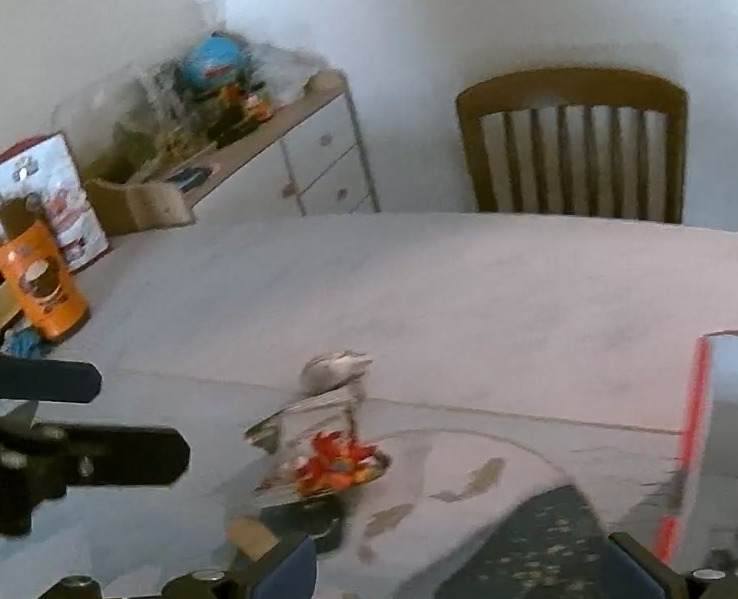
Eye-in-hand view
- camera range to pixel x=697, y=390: 251 millimeters.
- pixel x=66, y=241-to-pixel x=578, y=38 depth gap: 220 millimeters.
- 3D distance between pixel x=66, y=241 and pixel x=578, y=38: 1004 millimeters.
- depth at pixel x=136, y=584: 370 millimeters.
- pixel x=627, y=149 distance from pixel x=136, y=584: 1095 millimeters.
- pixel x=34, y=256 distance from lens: 663 millimeters.
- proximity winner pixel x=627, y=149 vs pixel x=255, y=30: Pixel x=627, y=149.
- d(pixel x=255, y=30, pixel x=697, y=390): 1379 millimeters.
